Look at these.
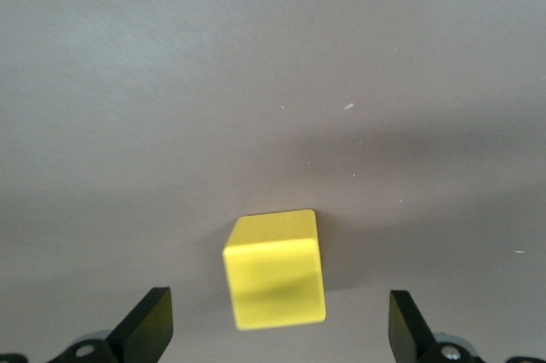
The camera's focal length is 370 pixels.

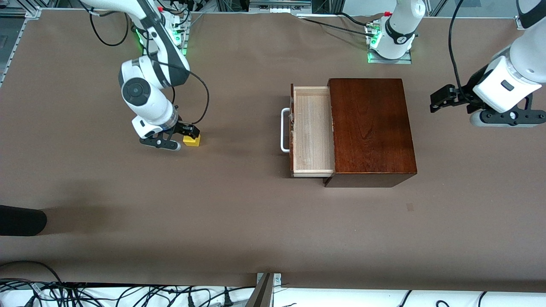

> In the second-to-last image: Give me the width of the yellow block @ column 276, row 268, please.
48 millimetres
